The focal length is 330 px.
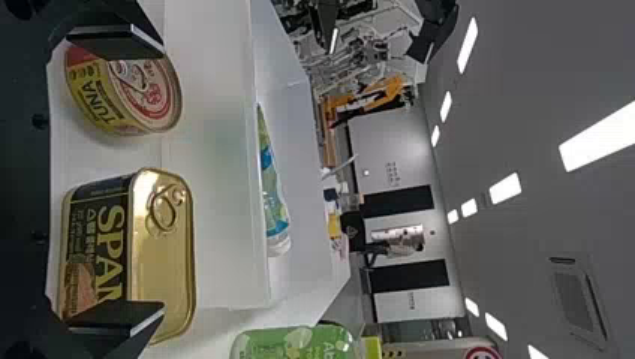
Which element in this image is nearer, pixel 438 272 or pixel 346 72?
pixel 346 72

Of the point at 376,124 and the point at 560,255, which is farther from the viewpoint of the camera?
the point at 376,124

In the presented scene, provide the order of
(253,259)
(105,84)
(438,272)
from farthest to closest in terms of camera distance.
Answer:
(438,272), (253,259), (105,84)

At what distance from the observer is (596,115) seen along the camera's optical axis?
252.1 cm

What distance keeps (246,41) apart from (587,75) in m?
3.246

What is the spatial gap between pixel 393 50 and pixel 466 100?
66.25 inches

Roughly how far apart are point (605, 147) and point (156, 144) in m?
3.165

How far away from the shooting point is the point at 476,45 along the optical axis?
175.29 inches

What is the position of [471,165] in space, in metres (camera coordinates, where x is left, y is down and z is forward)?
(-2.364, -0.203, 5.168)

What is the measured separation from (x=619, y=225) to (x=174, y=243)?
3.203m

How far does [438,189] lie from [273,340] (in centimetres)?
655.9

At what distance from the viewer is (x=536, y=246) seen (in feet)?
11.729

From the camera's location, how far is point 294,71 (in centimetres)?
51.7

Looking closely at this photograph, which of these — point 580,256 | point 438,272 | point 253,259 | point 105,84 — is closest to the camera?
point 105,84

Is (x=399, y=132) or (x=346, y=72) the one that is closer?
(x=346, y=72)

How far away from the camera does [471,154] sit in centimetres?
512.8

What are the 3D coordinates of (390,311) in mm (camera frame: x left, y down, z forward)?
(-1361, 2706, 6537)

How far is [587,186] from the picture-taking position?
8.835 ft

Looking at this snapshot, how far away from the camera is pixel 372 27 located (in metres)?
3.913

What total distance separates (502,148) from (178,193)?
4.561 meters

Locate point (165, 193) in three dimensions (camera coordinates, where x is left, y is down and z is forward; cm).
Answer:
(10.0, 1.0, 20.7)

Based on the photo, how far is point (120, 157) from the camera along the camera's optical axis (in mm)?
236

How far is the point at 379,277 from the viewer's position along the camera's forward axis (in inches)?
258.52
